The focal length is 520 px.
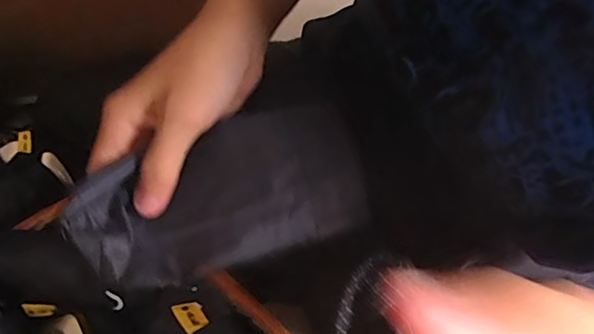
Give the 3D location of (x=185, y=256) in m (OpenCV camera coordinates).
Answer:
(-0.060, 0.048, 0.276)

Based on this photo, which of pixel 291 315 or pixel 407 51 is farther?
pixel 291 315

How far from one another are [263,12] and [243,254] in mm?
144

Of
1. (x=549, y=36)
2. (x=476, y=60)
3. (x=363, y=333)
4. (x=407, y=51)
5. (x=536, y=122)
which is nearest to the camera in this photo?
(x=549, y=36)

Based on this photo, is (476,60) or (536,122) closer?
(536,122)

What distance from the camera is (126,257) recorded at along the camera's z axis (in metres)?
0.257

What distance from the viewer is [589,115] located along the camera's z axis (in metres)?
0.251

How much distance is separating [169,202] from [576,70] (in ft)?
0.719

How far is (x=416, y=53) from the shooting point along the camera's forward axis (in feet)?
1.241

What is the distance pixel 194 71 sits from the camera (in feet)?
0.902

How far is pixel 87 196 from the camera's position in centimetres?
26.3

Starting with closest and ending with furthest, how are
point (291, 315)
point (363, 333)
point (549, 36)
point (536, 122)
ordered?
point (549, 36) → point (536, 122) → point (363, 333) → point (291, 315)

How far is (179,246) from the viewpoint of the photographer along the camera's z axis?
27.7 cm

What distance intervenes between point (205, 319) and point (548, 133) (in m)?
0.260

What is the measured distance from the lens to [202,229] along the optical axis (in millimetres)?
281

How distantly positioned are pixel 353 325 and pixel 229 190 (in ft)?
0.869

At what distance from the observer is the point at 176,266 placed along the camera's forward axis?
0.899ft

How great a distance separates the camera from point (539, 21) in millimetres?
249

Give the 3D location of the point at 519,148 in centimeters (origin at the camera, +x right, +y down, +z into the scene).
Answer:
(12.7, -1.1, 29.3)

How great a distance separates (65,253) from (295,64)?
256mm

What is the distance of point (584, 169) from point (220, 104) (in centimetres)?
19.1

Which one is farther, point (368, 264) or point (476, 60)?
point (368, 264)

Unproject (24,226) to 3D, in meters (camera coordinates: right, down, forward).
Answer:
(-0.228, 0.050, 0.430)
